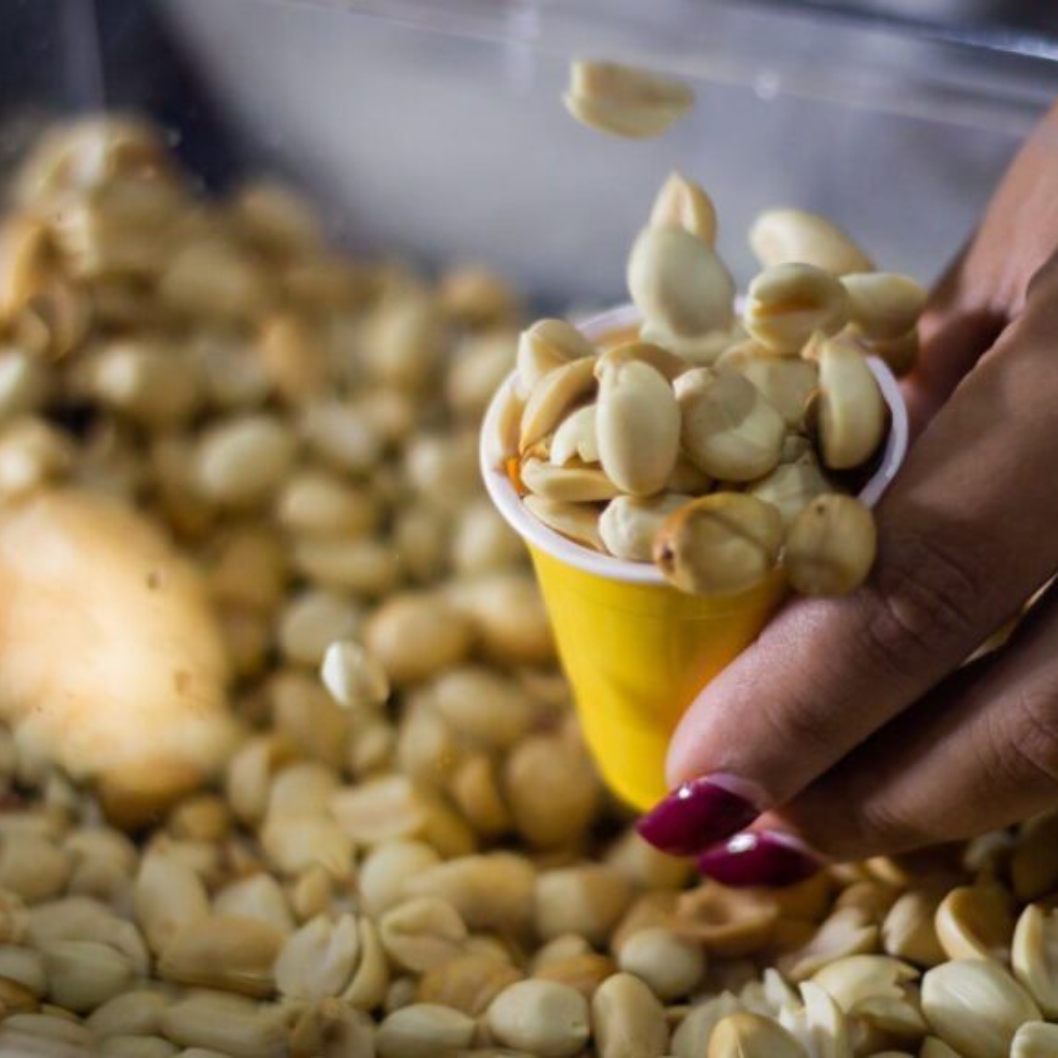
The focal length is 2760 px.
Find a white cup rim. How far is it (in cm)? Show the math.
Location: (623, 564)
Edge pixels: (487, 489), (906, 430)
Size in the image = √((906 − 487)² + (489 − 430)²) = 423 px
Physical size ≈ 5.0 cm
Distance from the camera = focal length × physical size / size in the image = 2760 × 5.0 / 423 = 32.6 cm
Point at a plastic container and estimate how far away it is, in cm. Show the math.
Location: (643, 616)
Edge pixels: (588, 744), (869, 360)
Size in the image = √((869 − 588)² + (744 − 360)²) = 476 px
Physical size ≈ 5.7 cm
Distance from the camera = focal length × physical size / size in the image = 2760 × 5.7 / 476 = 33.1 cm
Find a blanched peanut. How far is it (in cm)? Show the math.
Location: (634, 427)
Edge pixels: (627, 360), (643, 496)
Size in the image = √((643 − 627)² + (496 − 360)²) = 137 px
Physical size ≈ 1.5 cm
Distance from the camera = focal length × physical size / size in the image = 2760 × 1.5 / 137 = 30.2 cm
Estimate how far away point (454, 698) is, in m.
0.396
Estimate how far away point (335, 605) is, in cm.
41.5
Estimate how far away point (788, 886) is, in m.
0.358
